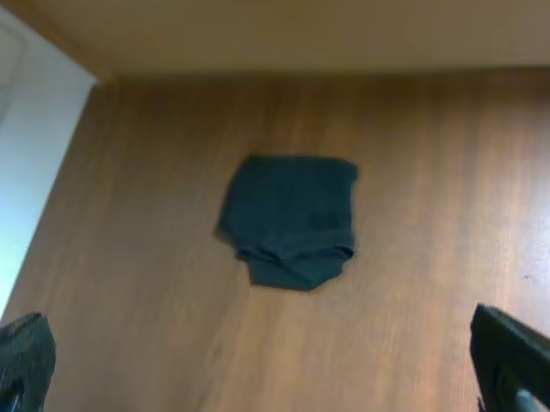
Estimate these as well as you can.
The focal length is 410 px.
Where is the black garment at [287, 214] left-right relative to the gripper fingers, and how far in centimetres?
right by 4.6cm
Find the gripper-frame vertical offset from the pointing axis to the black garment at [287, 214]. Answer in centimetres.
down by 15.4cm
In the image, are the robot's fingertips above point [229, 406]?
yes
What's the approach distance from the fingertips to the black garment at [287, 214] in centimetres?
34.3cm
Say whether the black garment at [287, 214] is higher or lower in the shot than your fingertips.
higher
